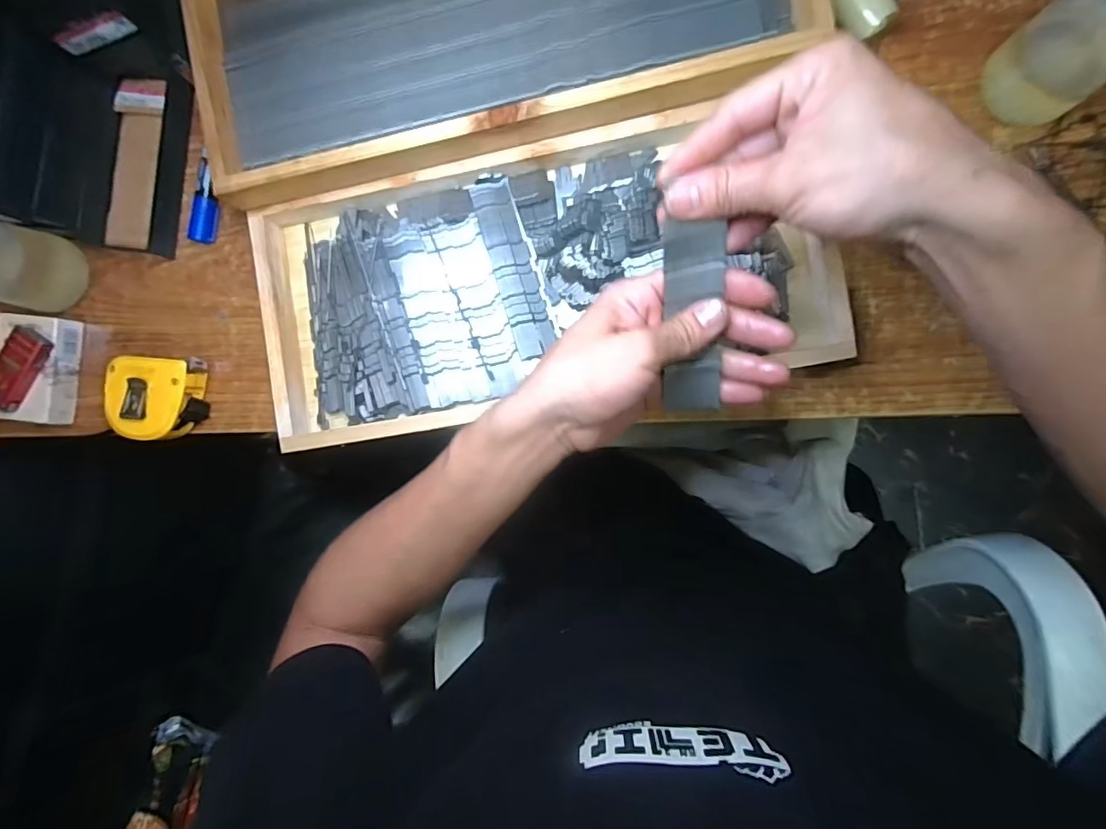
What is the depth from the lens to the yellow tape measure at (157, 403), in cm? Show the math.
Edges: (103, 404), (210, 405)
Real span across the line of sight ≈ 8.8 cm
Span in pixels = √((210 - 103)² + (405 - 404)²) = 107 px
Focal length ≈ 500 px
Distance from the camera = focal length · real span / span in pixels = 500 · 8.8 / 107 = 41.1 cm
